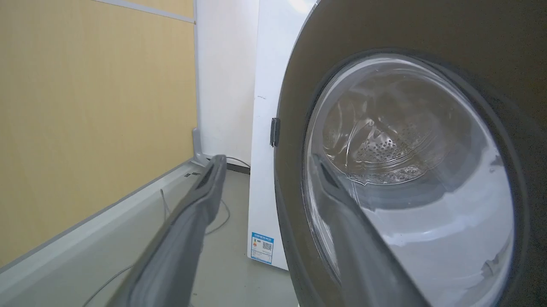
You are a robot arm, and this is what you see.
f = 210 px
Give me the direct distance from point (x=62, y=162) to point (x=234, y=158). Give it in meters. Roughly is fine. 0.71 m
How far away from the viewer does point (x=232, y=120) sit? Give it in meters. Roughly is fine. 1.11 m
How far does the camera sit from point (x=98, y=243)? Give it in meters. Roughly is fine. 0.72 m
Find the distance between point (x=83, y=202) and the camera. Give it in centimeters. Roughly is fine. 69 cm
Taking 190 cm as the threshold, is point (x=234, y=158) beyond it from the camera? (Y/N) N
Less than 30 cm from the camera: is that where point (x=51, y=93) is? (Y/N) N
